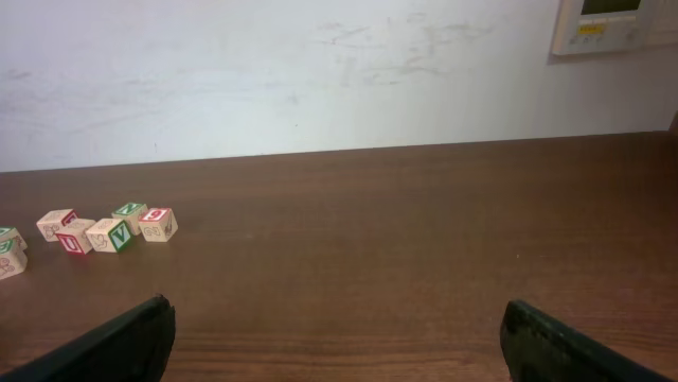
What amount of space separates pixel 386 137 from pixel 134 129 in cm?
45.8

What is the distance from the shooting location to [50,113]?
60.6cm

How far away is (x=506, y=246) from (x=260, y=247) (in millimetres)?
275

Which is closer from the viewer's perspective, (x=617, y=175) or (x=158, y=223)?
(x=158, y=223)

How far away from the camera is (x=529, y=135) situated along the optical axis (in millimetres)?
613

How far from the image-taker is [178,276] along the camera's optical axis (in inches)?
14.49

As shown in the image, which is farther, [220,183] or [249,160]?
[249,160]

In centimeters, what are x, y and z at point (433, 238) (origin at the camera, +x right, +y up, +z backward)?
(11.2, -5.5, -39.3)

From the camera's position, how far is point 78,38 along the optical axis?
542 millimetres

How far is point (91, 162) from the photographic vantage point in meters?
0.656

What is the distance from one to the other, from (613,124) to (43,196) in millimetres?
979

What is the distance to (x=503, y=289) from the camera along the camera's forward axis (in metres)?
0.319

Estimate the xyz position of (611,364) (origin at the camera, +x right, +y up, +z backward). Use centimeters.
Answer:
(4.9, -3.1, -6.1)

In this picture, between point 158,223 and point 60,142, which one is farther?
point 60,142

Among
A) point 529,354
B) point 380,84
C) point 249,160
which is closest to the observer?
point 529,354

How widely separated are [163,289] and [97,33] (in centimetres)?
44.2

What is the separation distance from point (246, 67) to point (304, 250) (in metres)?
0.338

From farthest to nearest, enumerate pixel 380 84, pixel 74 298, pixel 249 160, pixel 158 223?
pixel 249 160 > pixel 380 84 > pixel 158 223 > pixel 74 298

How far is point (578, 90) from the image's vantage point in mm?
570

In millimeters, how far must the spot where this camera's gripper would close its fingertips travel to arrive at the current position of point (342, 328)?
218

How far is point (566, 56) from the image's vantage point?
54.2cm

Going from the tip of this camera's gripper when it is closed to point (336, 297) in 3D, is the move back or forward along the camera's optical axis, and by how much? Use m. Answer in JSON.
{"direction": "forward", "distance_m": 0.231}

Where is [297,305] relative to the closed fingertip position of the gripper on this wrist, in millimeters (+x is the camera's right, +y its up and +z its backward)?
(-36, -73, -227)

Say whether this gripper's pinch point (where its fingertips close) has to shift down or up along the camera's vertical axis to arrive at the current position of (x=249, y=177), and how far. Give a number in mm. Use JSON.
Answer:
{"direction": "up", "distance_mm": 54}

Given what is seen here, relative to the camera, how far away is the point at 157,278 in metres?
0.367

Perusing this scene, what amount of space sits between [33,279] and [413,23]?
595 millimetres

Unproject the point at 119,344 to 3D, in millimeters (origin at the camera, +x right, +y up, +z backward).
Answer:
(-46, -32, -72)
